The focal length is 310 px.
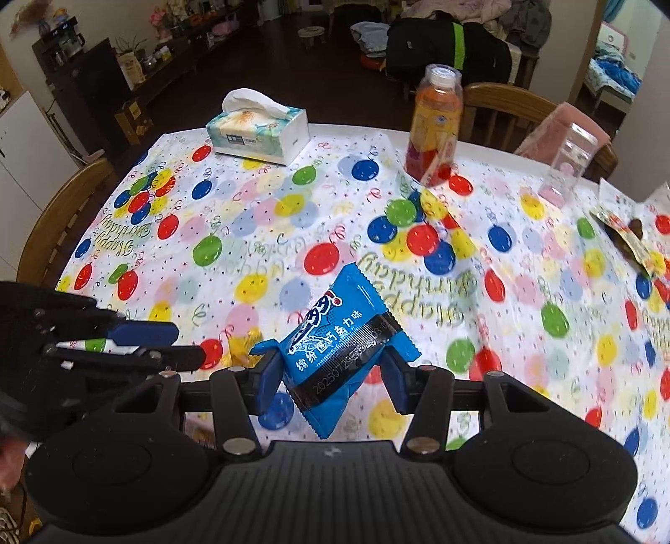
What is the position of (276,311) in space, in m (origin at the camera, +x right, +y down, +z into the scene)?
(-0.066, 0.039, 0.367)

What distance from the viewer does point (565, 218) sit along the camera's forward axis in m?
0.401

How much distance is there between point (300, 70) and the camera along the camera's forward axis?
2.106m

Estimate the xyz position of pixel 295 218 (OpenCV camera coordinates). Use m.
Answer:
(-0.051, -0.085, 0.432)

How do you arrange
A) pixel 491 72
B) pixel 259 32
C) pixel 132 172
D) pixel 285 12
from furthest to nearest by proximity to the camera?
pixel 285 12, pixel 259 32, pixel 491 72, pixel 132 172

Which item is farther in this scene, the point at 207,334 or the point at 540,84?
the point at 540,84

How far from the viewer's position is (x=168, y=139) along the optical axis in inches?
22.97

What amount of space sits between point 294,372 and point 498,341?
272 mm

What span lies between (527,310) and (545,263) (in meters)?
0.090

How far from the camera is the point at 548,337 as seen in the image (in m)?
0.315

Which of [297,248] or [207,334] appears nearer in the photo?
[207,334]

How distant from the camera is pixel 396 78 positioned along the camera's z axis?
5.008ft

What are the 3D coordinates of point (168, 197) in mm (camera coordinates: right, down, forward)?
(-286, -144, 485)

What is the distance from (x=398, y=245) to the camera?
0.400m

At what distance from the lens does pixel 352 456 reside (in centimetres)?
5.4

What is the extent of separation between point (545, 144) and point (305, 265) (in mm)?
706

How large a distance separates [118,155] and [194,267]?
2209 mm

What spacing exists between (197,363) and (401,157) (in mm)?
428

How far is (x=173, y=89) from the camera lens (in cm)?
225.2

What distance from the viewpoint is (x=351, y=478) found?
4.8cm

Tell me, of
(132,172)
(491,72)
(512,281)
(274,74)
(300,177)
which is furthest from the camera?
(274,74)

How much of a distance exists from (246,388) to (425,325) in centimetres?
28.4

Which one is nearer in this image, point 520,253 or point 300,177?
point 520,253
